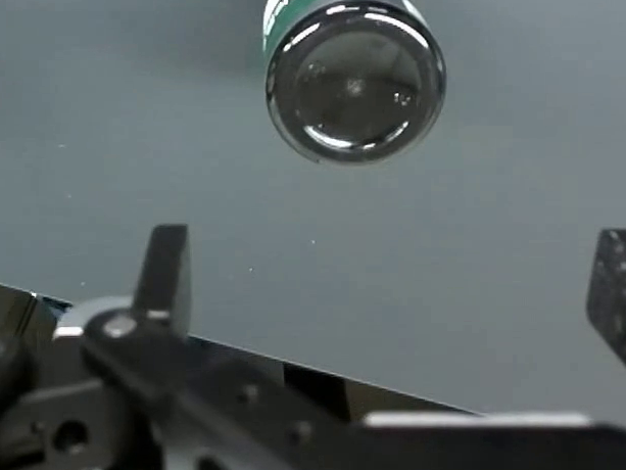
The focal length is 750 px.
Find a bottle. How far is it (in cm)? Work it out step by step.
Position in the image: (353, 55)
Edges: (265, 59), (439, 48)
Size in pixels = sqrt((439 - 265)^2 + (59 - 48)^2) = 174 px
Real size: about 5.9 cm
Depth = focal length * real size / size in pixels = 750 * 5.9 / 174 = 25.4 cm
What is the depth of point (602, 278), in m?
0.157
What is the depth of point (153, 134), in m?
0.404
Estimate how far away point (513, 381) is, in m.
0.492
